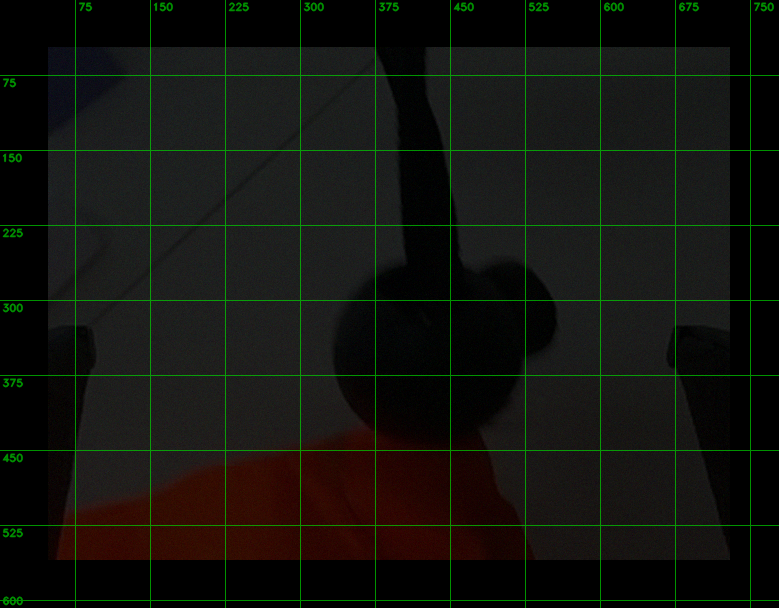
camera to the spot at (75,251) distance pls Around 11.2 inches.
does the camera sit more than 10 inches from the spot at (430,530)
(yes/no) No
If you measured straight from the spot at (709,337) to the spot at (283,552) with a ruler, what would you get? approx 2.9 inches
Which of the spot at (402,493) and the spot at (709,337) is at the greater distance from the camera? I think the spot at (402,493).
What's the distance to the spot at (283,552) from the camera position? 5.4 inches or so.
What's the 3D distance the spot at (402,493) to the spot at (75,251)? About 7.8 inches apart.
